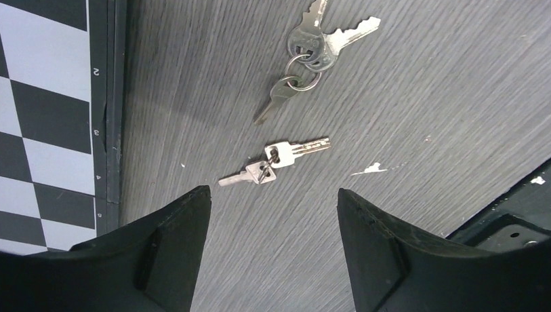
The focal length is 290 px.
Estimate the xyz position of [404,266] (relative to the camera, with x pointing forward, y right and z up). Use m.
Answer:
(0.071, 0.032, -0.027)

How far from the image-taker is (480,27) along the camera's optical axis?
13.9 centimetres

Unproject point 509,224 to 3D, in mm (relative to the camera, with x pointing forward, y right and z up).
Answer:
(220, 180, -53)

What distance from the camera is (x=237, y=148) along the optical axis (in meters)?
0.188

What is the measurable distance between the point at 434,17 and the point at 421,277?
4.97 inches

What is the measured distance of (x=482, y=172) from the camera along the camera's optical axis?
19.6cm

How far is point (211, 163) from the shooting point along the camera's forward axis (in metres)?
0.196

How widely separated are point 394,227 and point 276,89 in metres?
0.094

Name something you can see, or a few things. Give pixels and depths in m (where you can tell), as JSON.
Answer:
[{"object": "chessboard", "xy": [45, 93], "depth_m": 0.143}, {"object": "larger key ring", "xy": [310, 49]}]

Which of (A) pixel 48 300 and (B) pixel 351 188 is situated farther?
(B) pixel 351 188

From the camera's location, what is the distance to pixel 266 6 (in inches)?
5.36

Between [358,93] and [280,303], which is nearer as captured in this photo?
[358,93]

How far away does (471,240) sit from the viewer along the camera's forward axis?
0.239 m

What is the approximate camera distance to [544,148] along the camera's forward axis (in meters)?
0.183

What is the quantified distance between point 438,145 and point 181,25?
0.539 feet

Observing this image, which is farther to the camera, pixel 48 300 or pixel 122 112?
pixel 122 112

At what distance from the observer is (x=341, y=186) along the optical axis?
20.7 centimetres

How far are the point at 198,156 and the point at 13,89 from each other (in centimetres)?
9.7
